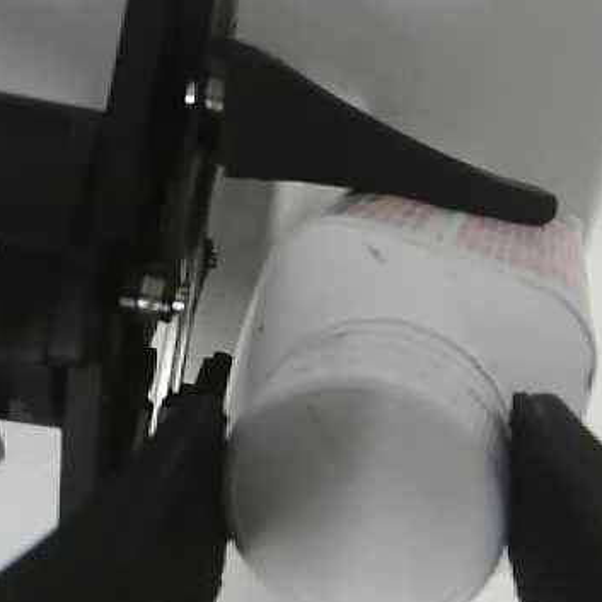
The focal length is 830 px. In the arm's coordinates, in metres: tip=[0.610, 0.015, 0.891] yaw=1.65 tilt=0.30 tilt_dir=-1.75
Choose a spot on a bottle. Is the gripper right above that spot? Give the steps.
Bottle: at (403, 314)
Spot straight below the gripper: (371, 457)
Gap right in the picture ≈ 0.000 m
Gap up in the picture ≈ 0.014 m
Picture right, in the arm's axes = (cos(yaw), sin(yaw)) = (cos(1.65), sin(1.65)) = (-0.079, 0.997)
Picture up, in the arm's axes = (-sin(yaw), cos(yaw)) = (-0.997, -0.079)
Move = gap right * picture right + gap up * picture up = 0.000 * (-0.079, 0.997) + 0.014 * (-0.997, -0.079) = (-0.014, -0.001) m
Goal = tip + move = (0.610, 0.015) + (-0.014, -0.001) = (0.596, 0.014) m
Distance to move = sqrt((-0.014)^2 + (-0.001)^2) = 0.014 m
Lined up (within 0.02 m)? 0.014 < 0.02, so yes
